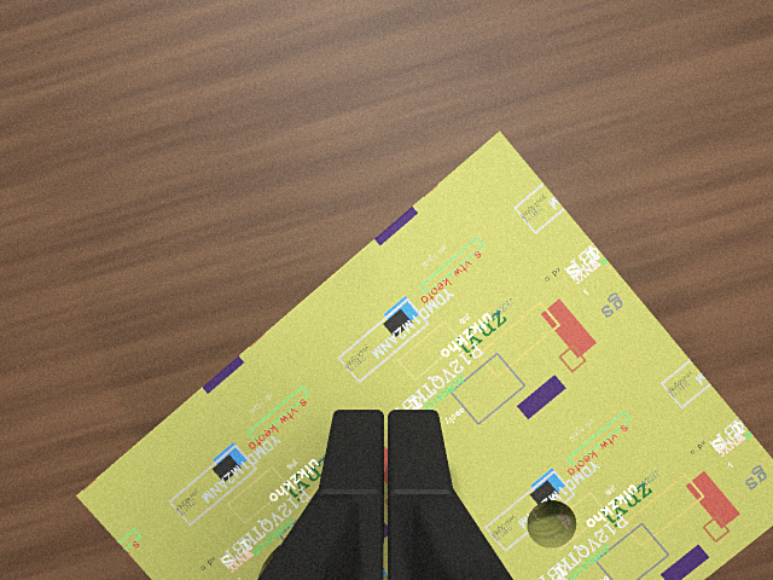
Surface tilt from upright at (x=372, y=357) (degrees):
90
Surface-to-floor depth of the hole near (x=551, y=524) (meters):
0.020
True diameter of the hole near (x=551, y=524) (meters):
0.013
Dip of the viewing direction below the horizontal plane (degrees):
87
